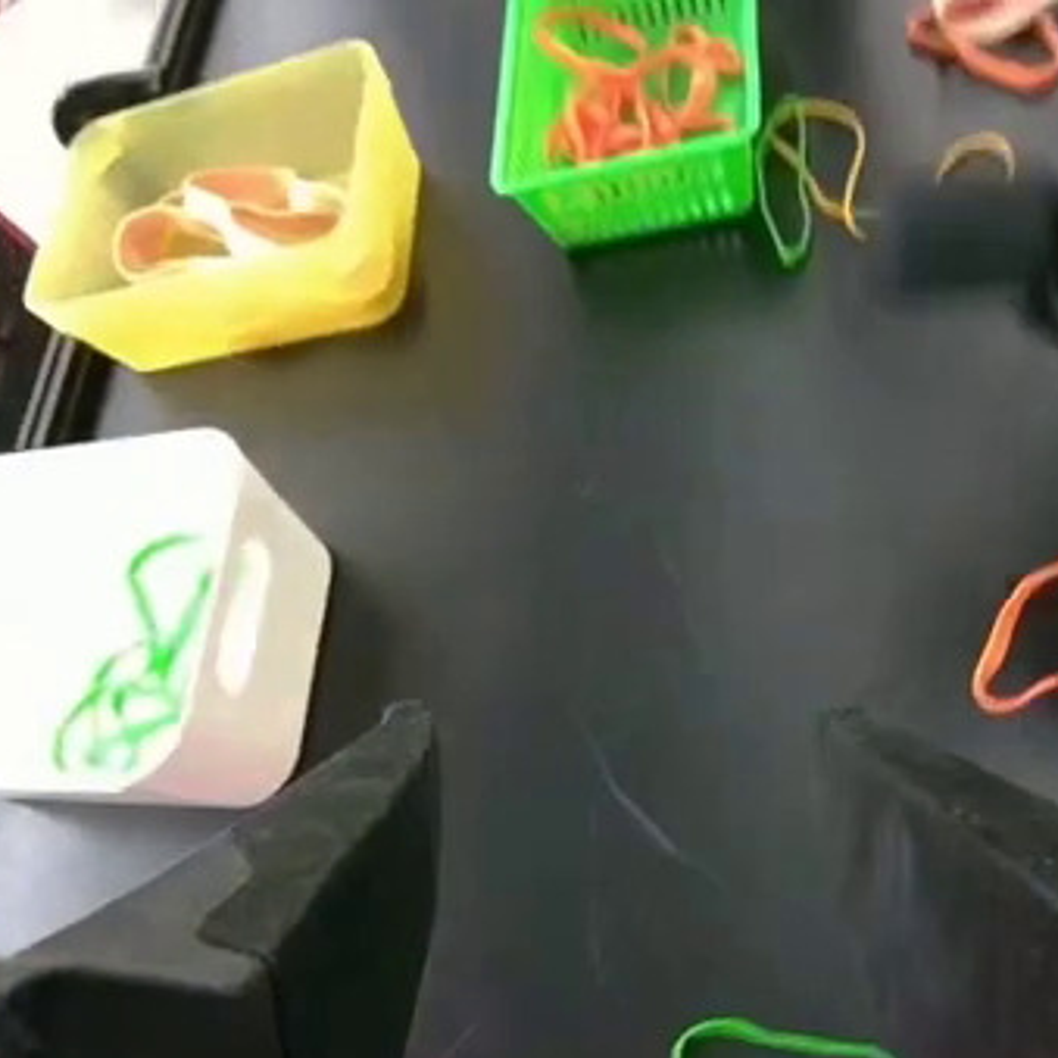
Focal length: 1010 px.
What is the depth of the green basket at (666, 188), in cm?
45.6
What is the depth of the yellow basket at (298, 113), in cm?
50.5
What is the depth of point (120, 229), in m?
0.55
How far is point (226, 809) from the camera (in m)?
0.42
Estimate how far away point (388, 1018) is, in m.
0.08
